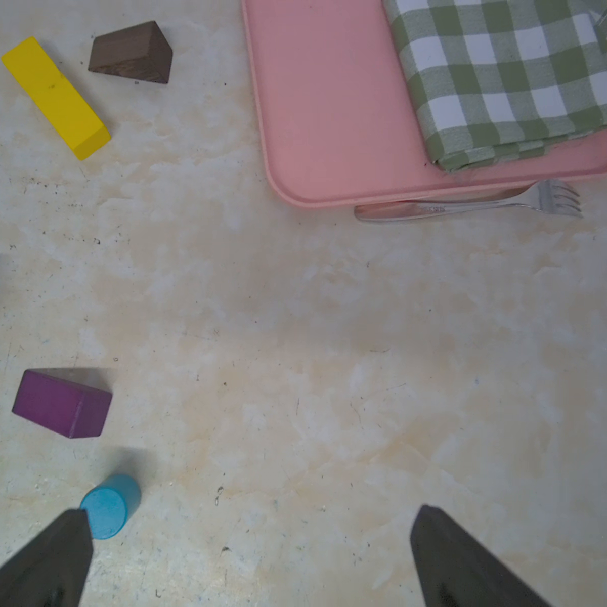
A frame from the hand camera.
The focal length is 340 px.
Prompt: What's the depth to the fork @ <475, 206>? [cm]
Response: Approximately 27.1 centimetres.

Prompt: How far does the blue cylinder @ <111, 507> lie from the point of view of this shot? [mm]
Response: Looks like 206 millimetres.

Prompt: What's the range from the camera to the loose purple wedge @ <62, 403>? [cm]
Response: Depth: 22.2 centimetres.

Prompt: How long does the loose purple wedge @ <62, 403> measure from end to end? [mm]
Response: About 62 millimetres.

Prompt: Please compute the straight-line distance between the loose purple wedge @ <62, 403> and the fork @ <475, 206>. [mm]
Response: Around 334 millimetres, point to point.

